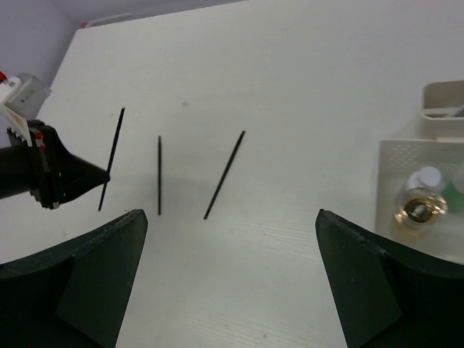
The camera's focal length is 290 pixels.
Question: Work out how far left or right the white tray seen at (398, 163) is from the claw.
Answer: Right 201 mm.

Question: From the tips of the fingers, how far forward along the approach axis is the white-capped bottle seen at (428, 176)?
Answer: About 89 mm.

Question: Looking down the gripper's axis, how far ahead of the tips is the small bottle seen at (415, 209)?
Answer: About 67 mm.

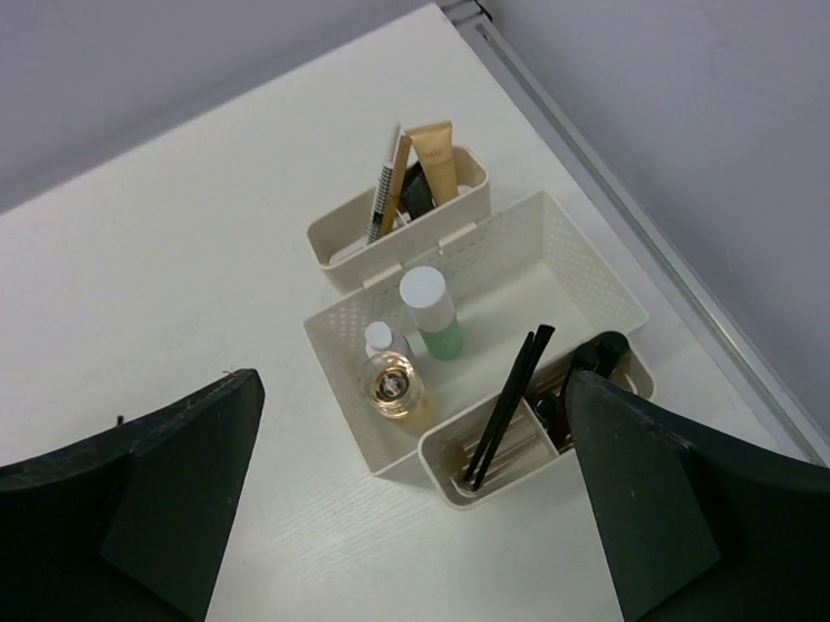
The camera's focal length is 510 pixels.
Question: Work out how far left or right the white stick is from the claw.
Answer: Left 18 mm.

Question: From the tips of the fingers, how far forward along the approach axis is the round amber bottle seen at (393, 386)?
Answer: About 92 mm.

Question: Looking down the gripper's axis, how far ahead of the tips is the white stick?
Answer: About 196 mm.

